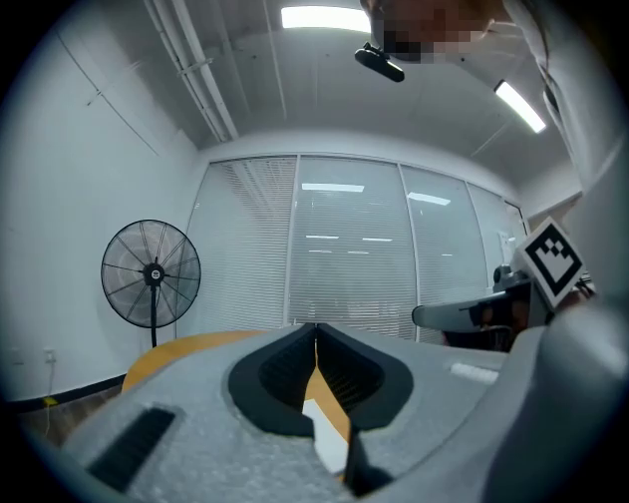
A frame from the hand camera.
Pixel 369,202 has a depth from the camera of 1337 mm.
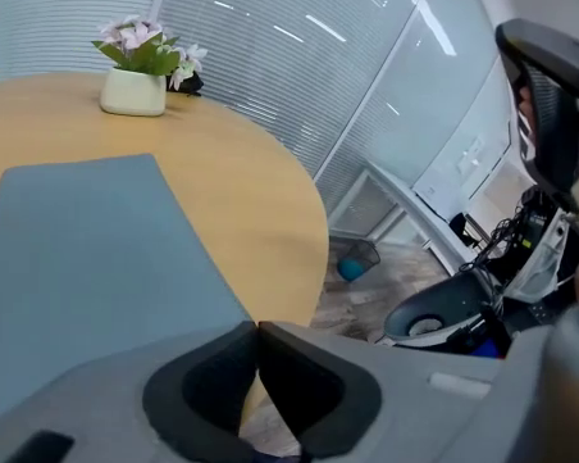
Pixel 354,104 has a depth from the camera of 1009 mm.
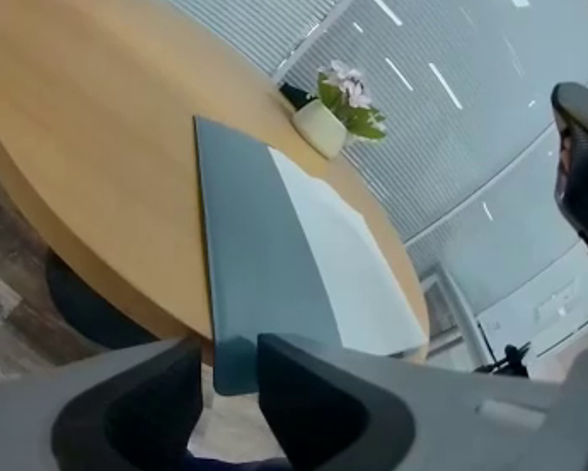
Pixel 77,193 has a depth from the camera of 76 mm.
